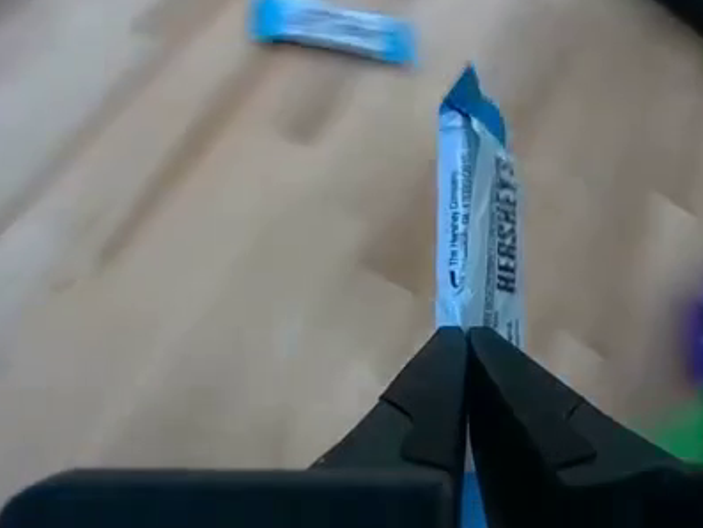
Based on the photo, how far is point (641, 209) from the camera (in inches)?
15.06

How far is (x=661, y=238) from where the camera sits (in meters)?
0.379

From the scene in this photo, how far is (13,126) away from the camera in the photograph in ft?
0.931

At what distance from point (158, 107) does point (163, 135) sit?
0.017m

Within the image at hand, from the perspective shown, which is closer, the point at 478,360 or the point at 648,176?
the point at 478,360

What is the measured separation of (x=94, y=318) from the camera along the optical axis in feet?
0.868

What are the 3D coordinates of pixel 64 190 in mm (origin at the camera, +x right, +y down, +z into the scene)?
(-131, -34, 280)

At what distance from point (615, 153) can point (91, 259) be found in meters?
0.340

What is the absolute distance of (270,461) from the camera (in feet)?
0.861

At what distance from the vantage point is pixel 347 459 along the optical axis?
0.060 metres

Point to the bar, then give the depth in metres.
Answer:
[478,236], 0.116 metres

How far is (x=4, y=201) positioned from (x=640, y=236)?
0.366 metres

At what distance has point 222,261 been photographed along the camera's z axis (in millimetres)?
289

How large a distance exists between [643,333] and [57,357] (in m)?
0.321

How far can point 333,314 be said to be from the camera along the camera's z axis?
295 mm

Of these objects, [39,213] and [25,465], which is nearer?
[25,465]

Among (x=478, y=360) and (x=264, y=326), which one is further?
(x=264, y=326)

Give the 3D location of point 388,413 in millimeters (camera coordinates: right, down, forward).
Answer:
(5, 18, 70)
